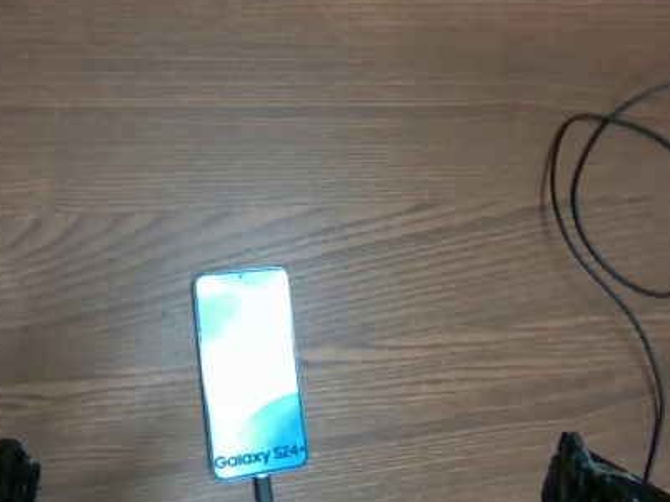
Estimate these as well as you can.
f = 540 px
How far apart are the fingertips and the phone at (249,361), in mm? Number only. Answer: 332
